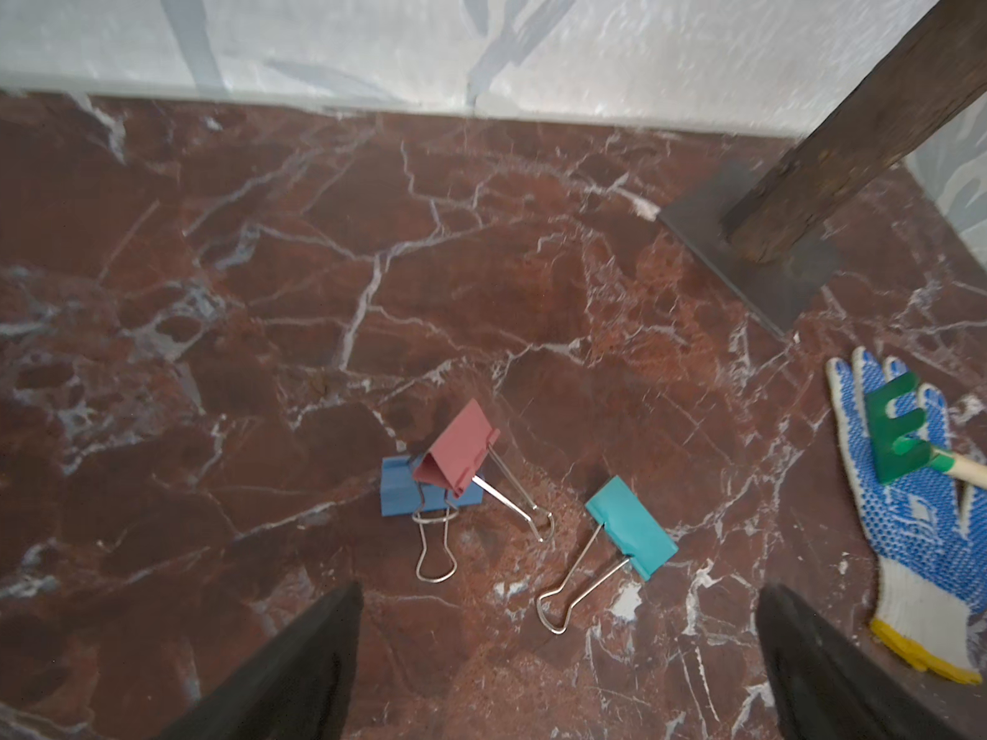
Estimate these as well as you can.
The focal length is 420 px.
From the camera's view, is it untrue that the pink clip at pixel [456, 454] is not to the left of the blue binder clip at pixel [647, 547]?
Yes
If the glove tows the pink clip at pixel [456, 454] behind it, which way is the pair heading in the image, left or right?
Right
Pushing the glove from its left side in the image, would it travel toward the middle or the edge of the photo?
The edge
